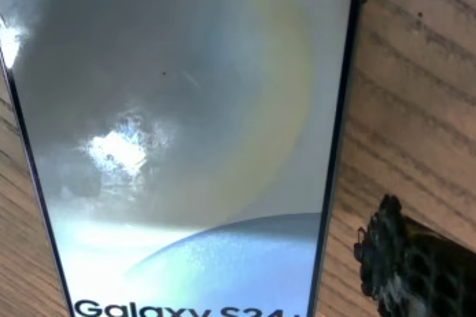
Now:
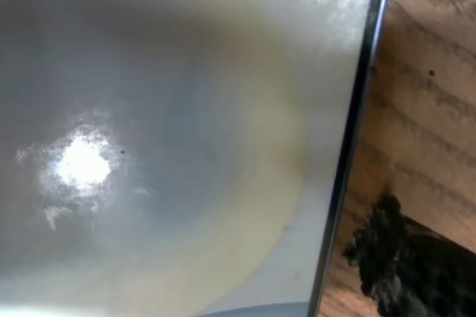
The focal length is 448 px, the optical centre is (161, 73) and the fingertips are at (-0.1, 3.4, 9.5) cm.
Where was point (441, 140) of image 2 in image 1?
[431, 75]
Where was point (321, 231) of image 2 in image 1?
[325, 149]
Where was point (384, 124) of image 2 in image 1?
[381, 60]
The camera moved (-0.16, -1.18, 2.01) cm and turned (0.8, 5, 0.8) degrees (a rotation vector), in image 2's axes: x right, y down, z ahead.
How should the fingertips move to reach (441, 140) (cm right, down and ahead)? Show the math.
In image 1: (431, 75)
Lens distortion: small
With the camera's turn undone = (431, 75) rotated by (-0.8, -5, -0.8) degrees = (380, 78)
Parallax in y = 78 − 140 = -62 px
Pixels from centre = 78 − 73 = 5 px
Depth = (focal length × move down − pixels from centre × move ahead) / parallax = (448 × (-1.18) − 5 × 2.01) / (-62) = (-528.64 − 10.05) / (-62) = -538.69 / (-62) = 8.7 cm
Right of the camera = (x − centre x) × depth / focal length = (441 − 161) × 8.7 / 448 = 5.4 cm
Down from the camera = (y − centre y) × depth / focal length = (140 − 73) × 8.7 / 448 = 1.3 cm
Offset = (right, down, depth) − fingertips = (5.4, 1.3, 8.7) − (-0.1, 3.4, 9.5) = (5.5, -2.1, -0.8) cm
Between the fingers? no
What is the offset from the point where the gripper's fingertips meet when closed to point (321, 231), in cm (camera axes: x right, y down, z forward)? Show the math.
In image 1: (325, 149)
Lens distortion: small
With the camera's turn undone = (325, 149) rotated by (-0.8, -5, -0.8) degrees = (283, 151)
Parallax in y = 151 − 231 = -80 px
Pixels from centre = 151 − 73 = 78 px
Depth = (focal length × move down − pixels from centre × move ahead) / parallax = (448 × (-1.18) − 78 × 2.01) / (-80) = (-528.64 − 156.78) / (-80) = -685.42 / (-80) = 8.6 cm
Right of the camera = (x − centre x) × depth / focal length = (321 − 161) × 8.6 / 448 = 3.1 cm
Down from the camera = (y − centre y) × depth / focal length = (231 − 73) × 8.6 / 448 = 3.0 cm
Offset = (right, down, depth) − fingertips = (3.1, 3.0, 8.6) − (-0.1, 3.4, 9.5) = (3.2, -0.4, -0.9) cm
Between the fingers? maybe
